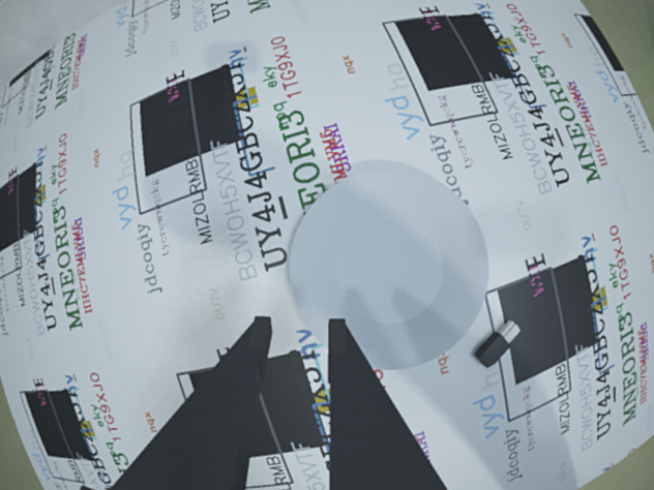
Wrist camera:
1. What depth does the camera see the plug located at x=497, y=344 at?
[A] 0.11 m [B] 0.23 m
[B] 0.23 m
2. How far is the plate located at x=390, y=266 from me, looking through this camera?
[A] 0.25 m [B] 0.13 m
[A] 0.25 m
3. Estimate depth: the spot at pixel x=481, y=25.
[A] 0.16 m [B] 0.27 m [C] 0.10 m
[B] 0.27 m
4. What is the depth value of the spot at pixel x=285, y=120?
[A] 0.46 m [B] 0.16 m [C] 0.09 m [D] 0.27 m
[D] 0.27 m
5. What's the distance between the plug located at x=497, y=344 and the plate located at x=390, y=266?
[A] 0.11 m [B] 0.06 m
[A] 0.11 m
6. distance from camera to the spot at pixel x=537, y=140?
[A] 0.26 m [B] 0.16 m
[A] 0.26 m
